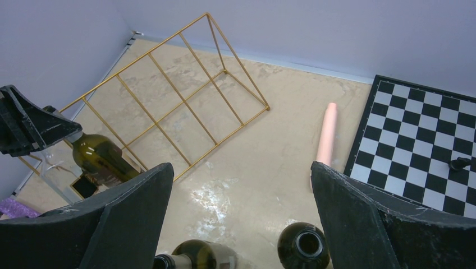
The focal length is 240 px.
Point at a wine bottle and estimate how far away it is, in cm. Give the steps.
Location: (100, 157)
Opposite edges: (88, 172), (114, 143)
Apparent size = sqrt((114 - 88)^2 + (172 - 143)^2) = 39 px
Actual size: about 7.2 cm
Depth = focal length * actual size / apparent size = 240 * 7.2 / 39 = 44.3 cm
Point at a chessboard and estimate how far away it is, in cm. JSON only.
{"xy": [415, 133], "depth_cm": 55.5}
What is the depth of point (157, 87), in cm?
77.6
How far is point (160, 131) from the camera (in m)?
0.697
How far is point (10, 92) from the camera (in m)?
0.338
